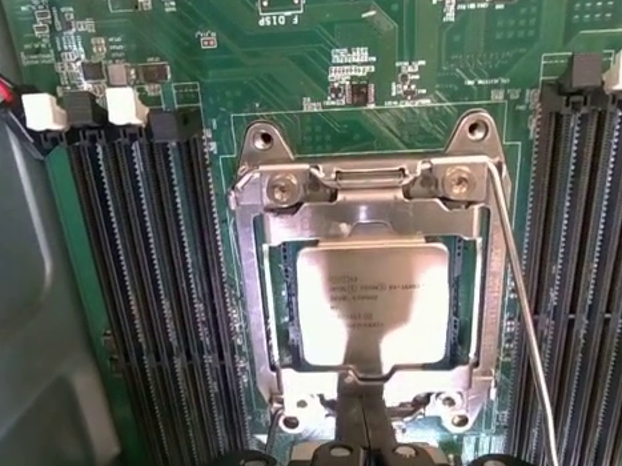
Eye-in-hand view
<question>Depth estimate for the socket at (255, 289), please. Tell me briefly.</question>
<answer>From the lens, the socket at (255, 289) is about 0.155 m away.</answer>
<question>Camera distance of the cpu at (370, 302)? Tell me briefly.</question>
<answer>The distance from the camera to the cpu at (370, 302) is 0.148 m.</answer>
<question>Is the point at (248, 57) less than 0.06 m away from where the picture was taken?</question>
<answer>Nope.</answer>
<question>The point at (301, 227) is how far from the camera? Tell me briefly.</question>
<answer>The point at (301, 227) sits 0.142 m from the camera.</answer>
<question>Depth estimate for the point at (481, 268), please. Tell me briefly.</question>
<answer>From the viewpoint of this photo, the point at (481, 268) is 0.146 m away.</answer>
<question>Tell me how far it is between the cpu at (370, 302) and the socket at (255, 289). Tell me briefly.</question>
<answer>The real-world distance between the cpu at (370, 302) and the socket at (255, 289) is approximately 0.034 m.</answer>
